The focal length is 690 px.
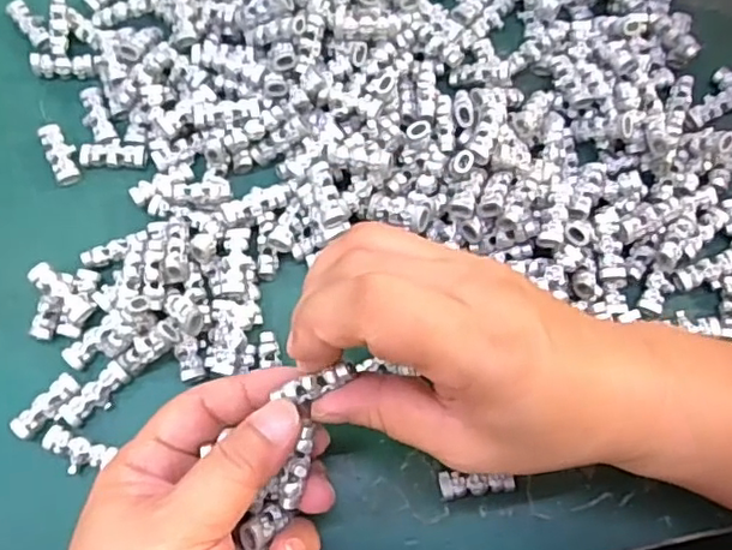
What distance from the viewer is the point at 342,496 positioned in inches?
11.19

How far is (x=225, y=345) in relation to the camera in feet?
0.960

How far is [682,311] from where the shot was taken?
30.8 centimetres

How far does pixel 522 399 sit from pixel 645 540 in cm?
13.1

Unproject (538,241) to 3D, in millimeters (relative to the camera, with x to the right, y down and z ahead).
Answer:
(75, -14, 301)

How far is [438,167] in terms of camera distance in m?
0.307

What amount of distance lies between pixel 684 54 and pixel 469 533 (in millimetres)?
251

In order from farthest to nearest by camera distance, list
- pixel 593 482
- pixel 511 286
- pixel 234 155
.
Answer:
pixel 234 155 > pixel 593 482 > pixel 511 286

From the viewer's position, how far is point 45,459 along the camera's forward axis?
0.279 meters

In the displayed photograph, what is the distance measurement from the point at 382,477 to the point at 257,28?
217 mm

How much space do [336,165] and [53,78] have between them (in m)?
0.153

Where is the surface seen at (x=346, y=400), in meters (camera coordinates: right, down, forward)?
(-0.007, 0.042, 0.234)

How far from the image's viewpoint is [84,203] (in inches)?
12.59

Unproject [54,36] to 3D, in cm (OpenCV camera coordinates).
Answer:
(-15.3, -11.7, 34.0)

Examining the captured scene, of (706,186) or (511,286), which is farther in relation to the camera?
(706,186)

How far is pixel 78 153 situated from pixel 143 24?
8.1cm

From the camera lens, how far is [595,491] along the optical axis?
11.28 inches

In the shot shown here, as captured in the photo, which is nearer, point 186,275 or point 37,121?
point 186,275

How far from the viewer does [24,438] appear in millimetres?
280

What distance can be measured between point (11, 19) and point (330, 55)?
0.538 ft

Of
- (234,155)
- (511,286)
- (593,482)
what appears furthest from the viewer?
(234,155)

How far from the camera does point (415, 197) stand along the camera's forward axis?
0.310 metres

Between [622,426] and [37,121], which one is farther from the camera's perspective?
[37,121]
